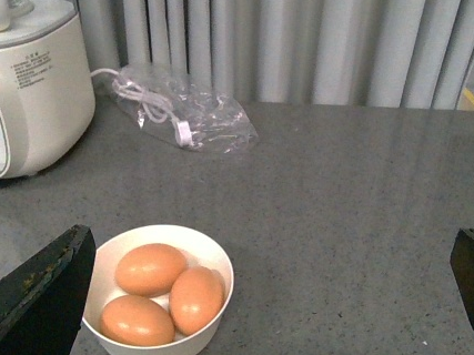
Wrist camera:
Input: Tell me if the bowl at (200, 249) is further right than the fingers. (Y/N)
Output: N.
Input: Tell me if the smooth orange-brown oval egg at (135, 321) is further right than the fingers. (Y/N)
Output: N.
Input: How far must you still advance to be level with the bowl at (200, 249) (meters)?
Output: 0.205 m.
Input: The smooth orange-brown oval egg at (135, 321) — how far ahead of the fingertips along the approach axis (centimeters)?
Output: 12.8 cm.
